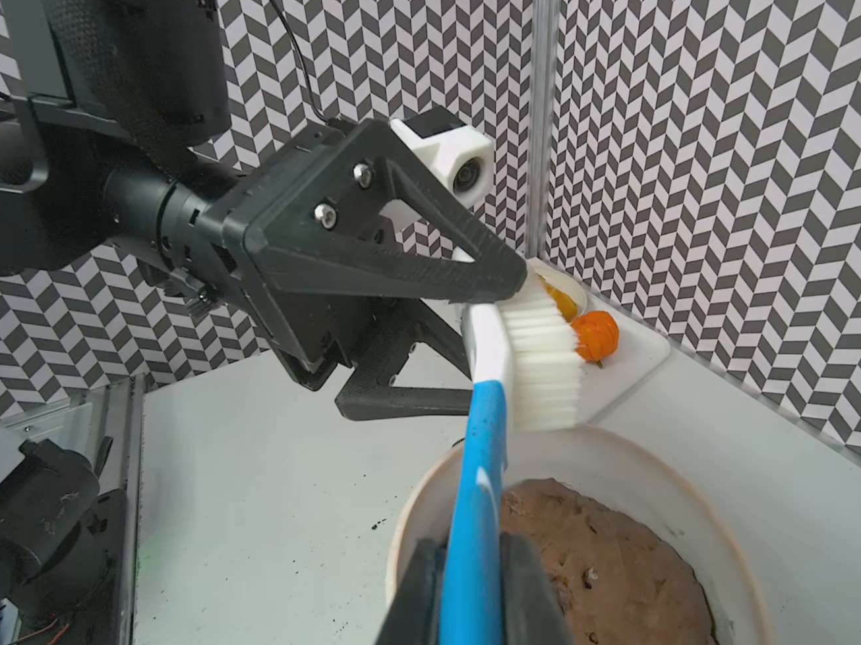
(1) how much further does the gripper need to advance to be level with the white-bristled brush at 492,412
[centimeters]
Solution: 3.1
